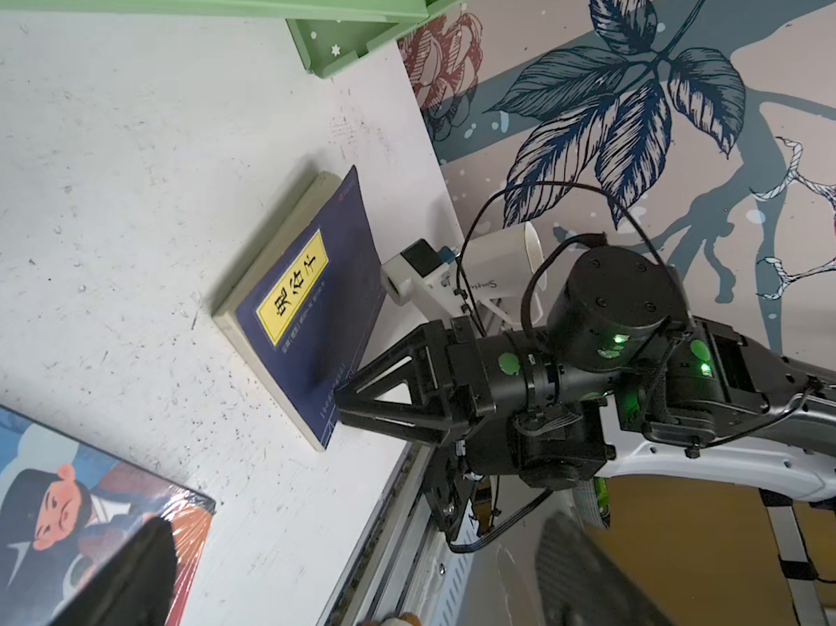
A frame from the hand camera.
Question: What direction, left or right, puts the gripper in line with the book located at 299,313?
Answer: Left

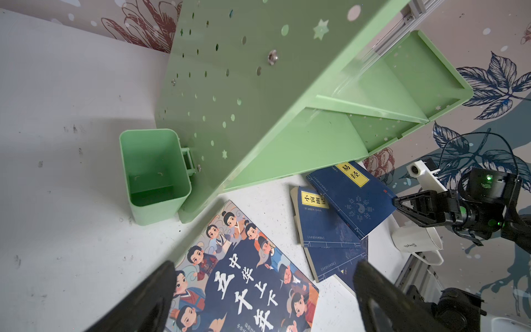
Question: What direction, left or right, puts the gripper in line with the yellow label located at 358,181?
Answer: Right

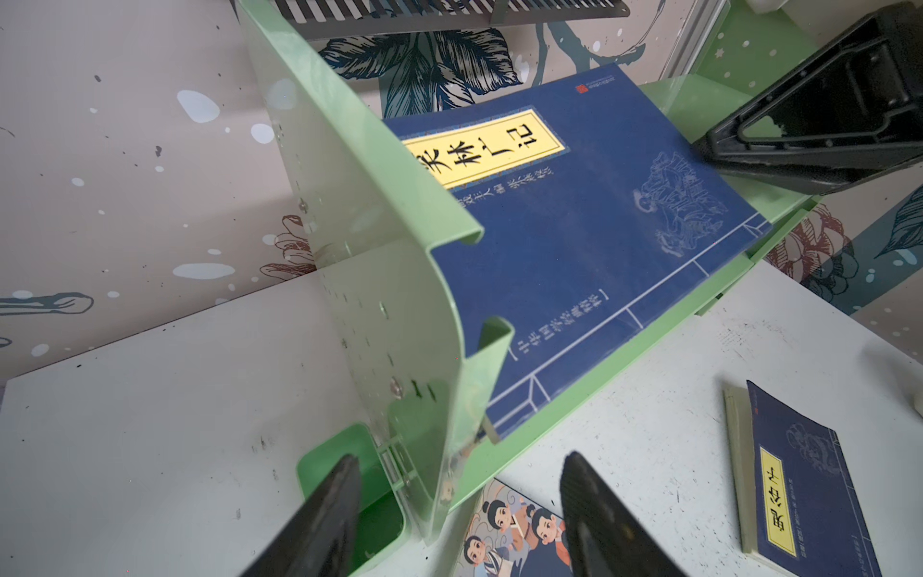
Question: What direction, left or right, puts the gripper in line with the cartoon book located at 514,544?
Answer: Right

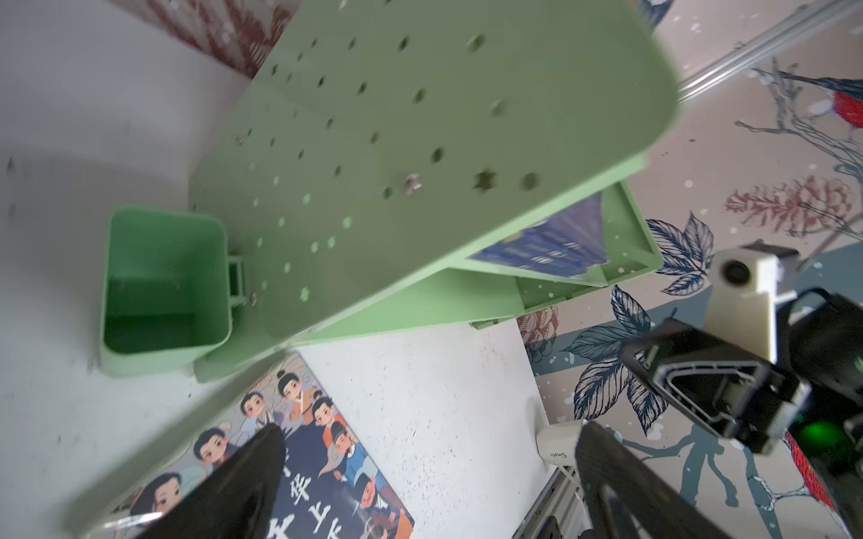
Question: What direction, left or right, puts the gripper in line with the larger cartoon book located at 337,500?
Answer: Left

